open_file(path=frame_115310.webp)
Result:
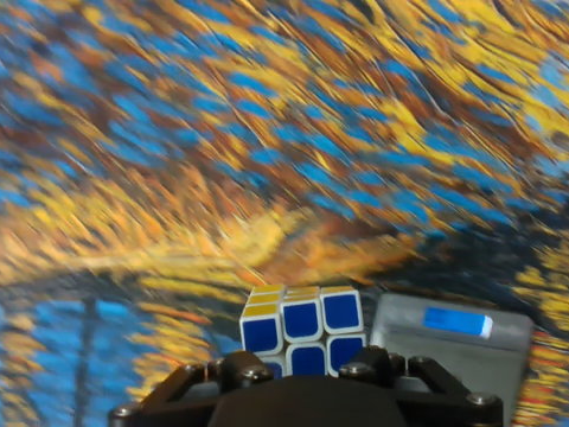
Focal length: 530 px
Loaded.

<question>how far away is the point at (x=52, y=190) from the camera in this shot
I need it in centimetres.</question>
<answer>approx. 36.3 cm</answer>
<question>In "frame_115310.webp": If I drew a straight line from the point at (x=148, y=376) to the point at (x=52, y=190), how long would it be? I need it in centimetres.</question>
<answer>approx. 13.9 cm</answer>
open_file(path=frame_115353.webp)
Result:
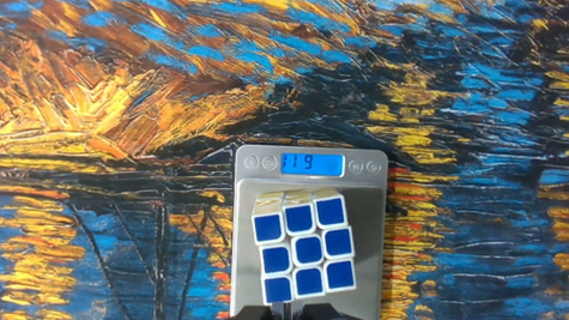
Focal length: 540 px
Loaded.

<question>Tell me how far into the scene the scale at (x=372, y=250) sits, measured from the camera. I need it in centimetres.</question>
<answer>approx. 37.5 cm</answer>
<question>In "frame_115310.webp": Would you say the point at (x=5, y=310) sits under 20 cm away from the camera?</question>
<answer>no</answer>
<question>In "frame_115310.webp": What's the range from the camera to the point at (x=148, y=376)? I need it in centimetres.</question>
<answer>approx. 37.1 cm</answer>
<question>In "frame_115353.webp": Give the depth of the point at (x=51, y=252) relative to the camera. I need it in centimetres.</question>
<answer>approx. 38.1 cm</answer>
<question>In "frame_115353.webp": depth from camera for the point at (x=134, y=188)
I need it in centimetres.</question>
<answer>approx. 37.8 cm</answer>
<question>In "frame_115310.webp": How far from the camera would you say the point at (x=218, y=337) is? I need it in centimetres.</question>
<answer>approx. 35.8 cm</answer>
